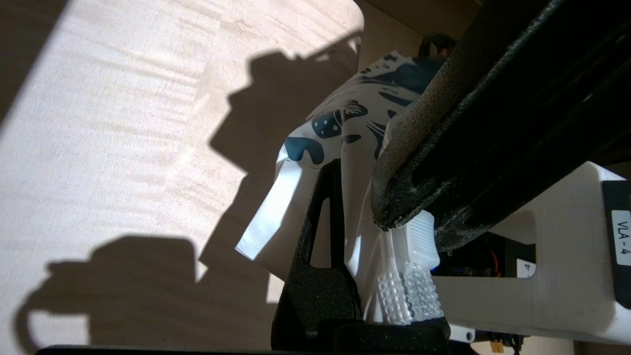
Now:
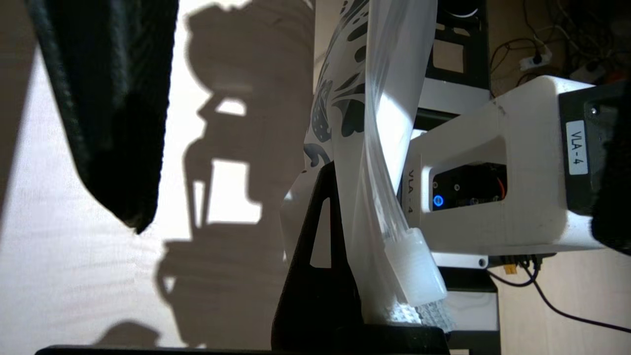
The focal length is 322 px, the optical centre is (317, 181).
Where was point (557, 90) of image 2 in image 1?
[600, 177]
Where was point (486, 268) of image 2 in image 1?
[472, 342]
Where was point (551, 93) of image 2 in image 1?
[594, 179]
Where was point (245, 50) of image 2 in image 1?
[295, 74]
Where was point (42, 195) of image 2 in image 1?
[24, 194]
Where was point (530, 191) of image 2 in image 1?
[567, 274]
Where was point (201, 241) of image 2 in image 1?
[217, 284]
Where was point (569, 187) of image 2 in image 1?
[617, 277]
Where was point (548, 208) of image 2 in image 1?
[591, 295]
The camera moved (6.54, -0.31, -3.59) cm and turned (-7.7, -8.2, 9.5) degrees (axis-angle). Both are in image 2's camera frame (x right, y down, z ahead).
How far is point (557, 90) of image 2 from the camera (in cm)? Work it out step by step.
Match in image 1: (600, 177)
Lens distortion: small
With the camera's turn undone = (600, 177) rotated by (7.7, 8.2, -9.5) degrees = (693, 70)
Shift in x = 693 − 557 = 136 px
Pixels from centre = 693 − 317 = 376 px
Depth = (focal length × move right − pixels from centre × move ahead) ÷ shift = (322 × 6.54 − 376 × (-3.59)) ÷ 136 = (2105.88 − (-1349.84)) ÷ 136 = 3455.72 ÷ 136 = 25.4 cm
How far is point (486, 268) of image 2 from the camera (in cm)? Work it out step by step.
Match in image 1: (472, 342)
Lens distortion: small
With the camera's turn undone = (472, 342) rotated by (7.7, 8.2, -9.5) degrees = (546, 271)
Shift in x = 546 − 486 = 60 px
Pixels from centre = 546 − 317 = 229 px
Depth = (focal length × move right − pixels from centre × move ahead) ÷ shift = (322 × 6.54 − 229 × (-3.59)) ÷ 60 = (2105.88 − (-822.11)) ÷ 60 = 2927.99 ÷ 60 = 48.8 cm
